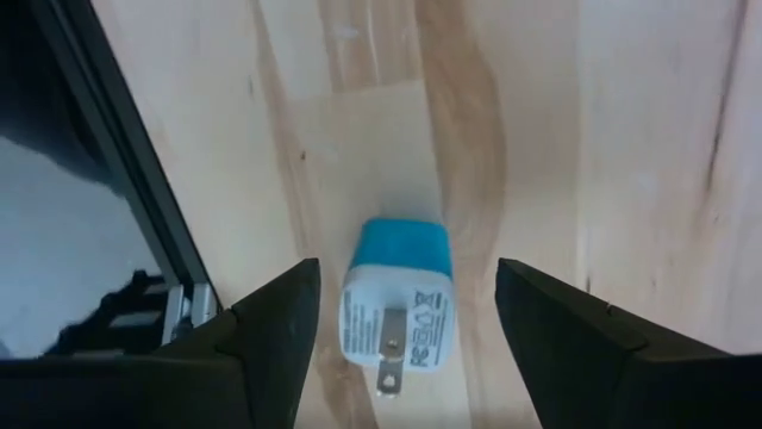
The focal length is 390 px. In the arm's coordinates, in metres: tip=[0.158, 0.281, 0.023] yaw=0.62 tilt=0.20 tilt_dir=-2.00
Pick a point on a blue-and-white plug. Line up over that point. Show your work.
Blue-and-white plug: pixel (398, 303)
Where the gripper would land: (416, 279)
Error right in the image: about -0.004 m
Error up in the image: about -0.003 m
Image right, in the arm's axes = (cos(yaw), sin(yaw)) = (cos(0.62), sin(0.62)) = (0.814, 0.581)
Image up, in the arm's axes = (-sin(yaw), cos(yaw)) = (-0.581, 0.814)
Move = error right * image right + error up * image up = -0.004 * (0.814, 0.581) + (-0.003) * (-0.581, 0.814) = (-0.002, -0.005) m
Target = tip + move = (0.158, 0.281) + (-0.002, -0.005) = (0.156, 0.276) m
Distance to move = sqrt((-0.002)^2 + (-0.005)^2) = 0.005 m
Lined up before the move (within 0.02 m)? 0.005 < 0.02, so yes
